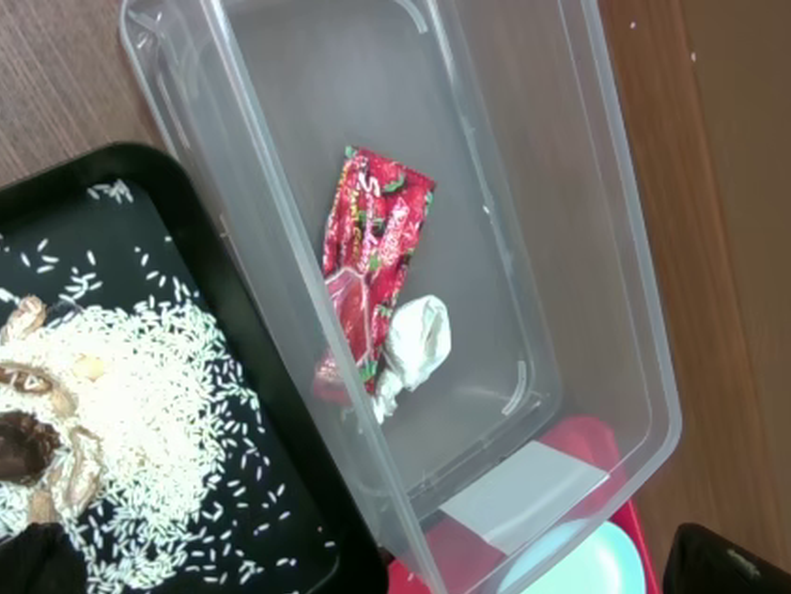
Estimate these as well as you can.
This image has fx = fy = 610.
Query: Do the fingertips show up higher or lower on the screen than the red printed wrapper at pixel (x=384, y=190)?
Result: lower
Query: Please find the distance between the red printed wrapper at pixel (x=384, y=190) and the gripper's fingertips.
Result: approx 264 millimetres
